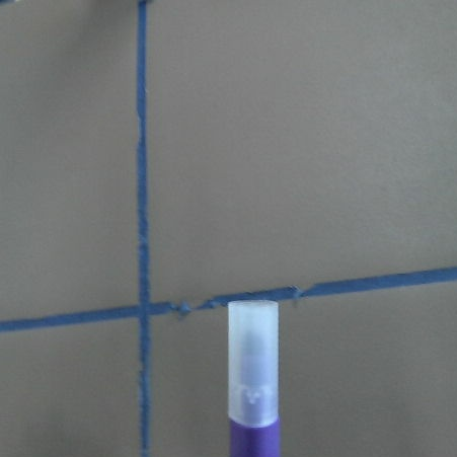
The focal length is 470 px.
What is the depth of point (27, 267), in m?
0.430
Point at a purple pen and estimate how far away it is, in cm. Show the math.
Location: (254, 456)
Edge pixels: (228, 393), (276, 393)
Span in pixels = 276 - 228 = 48 px
Real span: about 1.5 cm
Depth = focal length * real span / span in pixels = 470 * 1.5 / 48 = 14.7 cm
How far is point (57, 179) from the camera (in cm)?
45.9
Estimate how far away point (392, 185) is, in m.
0.372
